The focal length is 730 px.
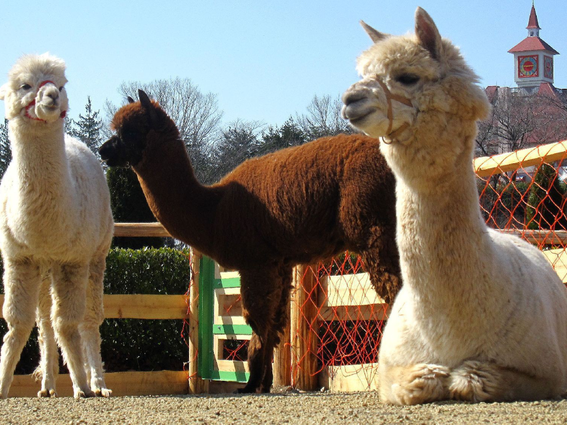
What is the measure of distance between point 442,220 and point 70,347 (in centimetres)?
302

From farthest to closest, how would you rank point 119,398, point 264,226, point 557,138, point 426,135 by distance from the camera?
point 557,138, point 264,226, point 119,398, point 426,135

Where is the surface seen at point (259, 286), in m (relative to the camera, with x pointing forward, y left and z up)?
(5.45, 0.18, -0.55)

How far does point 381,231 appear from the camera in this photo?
4916 millimetres

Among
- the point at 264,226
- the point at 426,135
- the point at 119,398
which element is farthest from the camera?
the point at 264,226

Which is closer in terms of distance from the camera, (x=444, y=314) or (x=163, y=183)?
(x=444, y=314)

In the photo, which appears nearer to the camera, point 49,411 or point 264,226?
point 49,411

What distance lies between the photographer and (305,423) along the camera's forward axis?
2979 mm

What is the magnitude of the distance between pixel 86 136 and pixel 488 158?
112 feet

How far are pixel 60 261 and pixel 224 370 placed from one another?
250 centimetres

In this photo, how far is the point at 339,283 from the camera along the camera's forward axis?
20.0 ft

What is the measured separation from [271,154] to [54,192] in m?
1.73

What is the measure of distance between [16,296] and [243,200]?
1799 millimetres

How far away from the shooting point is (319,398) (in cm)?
405

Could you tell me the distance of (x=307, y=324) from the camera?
6333 mm

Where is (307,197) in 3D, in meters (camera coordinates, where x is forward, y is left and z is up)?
(5.29, -0.17, 0.11)

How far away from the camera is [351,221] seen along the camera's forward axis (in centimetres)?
504

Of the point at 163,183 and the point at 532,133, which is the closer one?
the point at 163,183

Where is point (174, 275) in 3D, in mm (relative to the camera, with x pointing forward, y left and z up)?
(9983, 1494, -867)

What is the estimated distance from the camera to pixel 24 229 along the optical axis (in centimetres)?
499

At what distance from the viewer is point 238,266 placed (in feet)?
18.3

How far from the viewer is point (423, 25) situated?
3260 mm

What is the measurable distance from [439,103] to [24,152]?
3.17 metres
